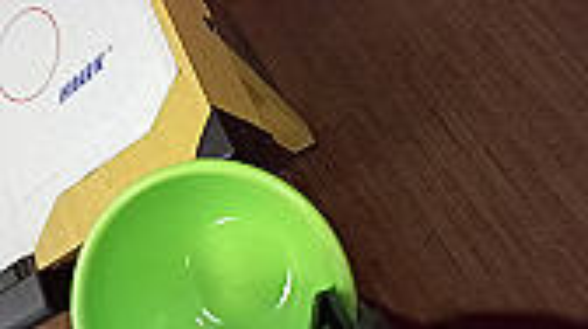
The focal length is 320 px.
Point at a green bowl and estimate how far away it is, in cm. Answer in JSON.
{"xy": [211, 253], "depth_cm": 20.2}
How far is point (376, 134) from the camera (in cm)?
100.0
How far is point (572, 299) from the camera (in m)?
0.811
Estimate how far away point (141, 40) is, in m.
0.337
